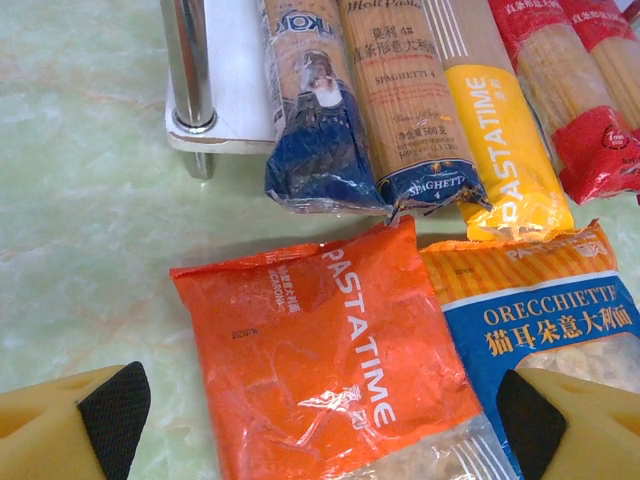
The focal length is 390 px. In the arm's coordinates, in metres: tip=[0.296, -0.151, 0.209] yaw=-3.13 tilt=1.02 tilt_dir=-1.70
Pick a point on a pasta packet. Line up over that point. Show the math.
Pasta packet: pixel (550, 305)
Going straight down, the gripper lands at: (264, 412)
Offset right in the picture ≈ 0.204 m
Offset up in the picture ≈ 0.080 m
Picture right, in the arm's axes = (cos(yaw), sin(yaw)) = (cos(-3.13), sin(-3.13)) = (-1.000, -0.012)
Picture up, in the arm's axes = (-sin(yaw), cos(yaw)) = (0.012, -1.000)
Move = offset right × picture right + offset up × picture up = 0.204 × (-1.000, -0.012) + 0.080 × (0.012, -1.000) = (-0.203, -0.082) m
New position = tip + move = (0.296, -0.151) + (-0.203, -0.082) = (0.093, -0.233) m
Distance to move = √((-0.203)² + (-0.082)²) = 0.219 m
Lined up to begin with (within 0.02 m)? 0.219 ≥ 0.02, so no
